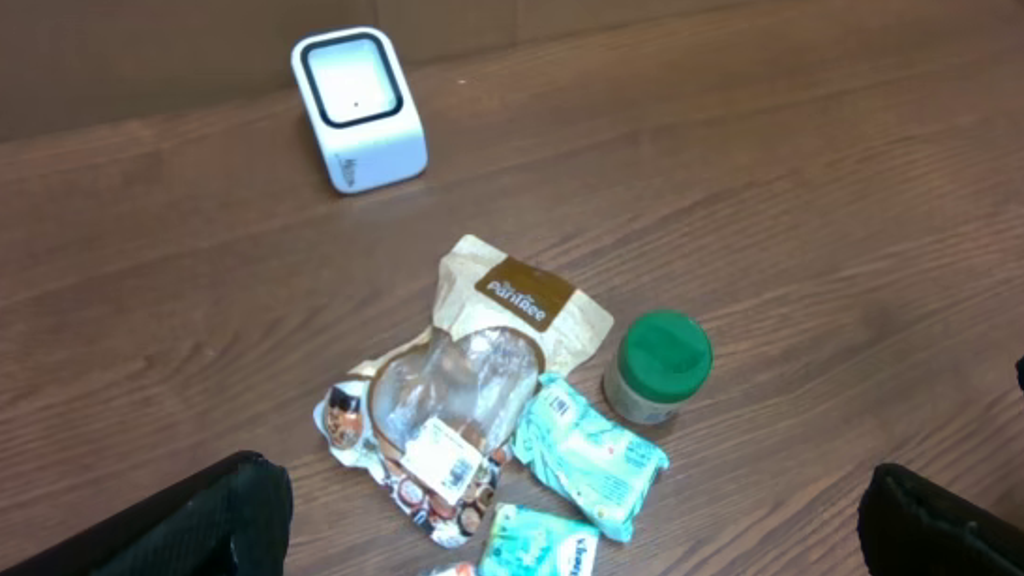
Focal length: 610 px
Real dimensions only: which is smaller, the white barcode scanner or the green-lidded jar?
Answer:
green-lidded jar
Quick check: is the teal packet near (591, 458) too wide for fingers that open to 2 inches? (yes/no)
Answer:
yes
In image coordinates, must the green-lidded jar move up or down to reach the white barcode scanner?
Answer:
up
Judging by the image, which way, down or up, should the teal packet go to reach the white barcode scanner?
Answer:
up
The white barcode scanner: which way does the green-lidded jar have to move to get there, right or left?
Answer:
left
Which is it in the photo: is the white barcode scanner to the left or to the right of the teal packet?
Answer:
left
